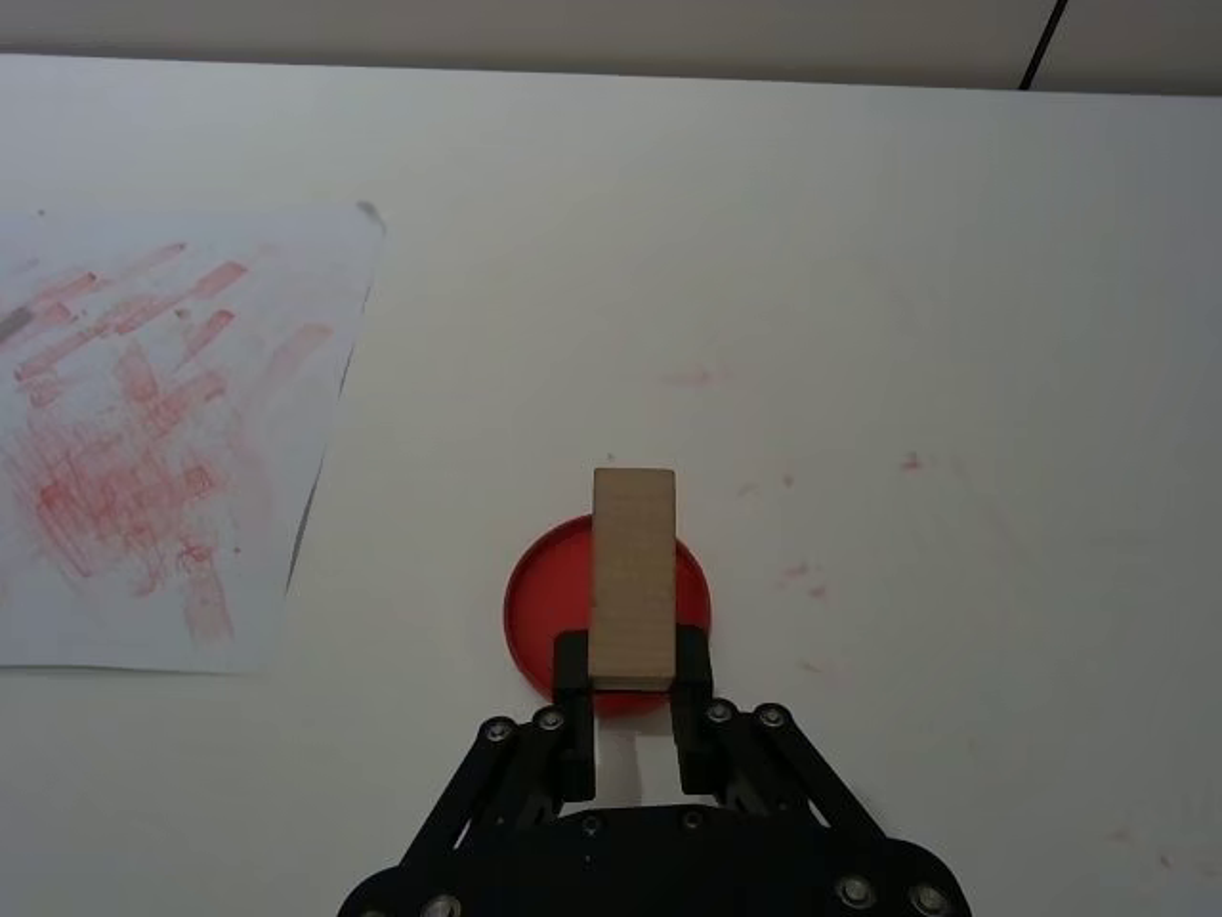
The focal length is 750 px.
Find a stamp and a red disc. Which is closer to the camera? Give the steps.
Stamp: pixel (631, 575), depth ~ 16.3 cm
Red disc: pixel (531, 616), depth ~ 23.1 cm
Depths: 16.3 < 23.1
Closer: stamp
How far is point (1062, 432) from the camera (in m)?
0.266
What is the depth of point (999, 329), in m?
0.284
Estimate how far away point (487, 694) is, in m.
0.231
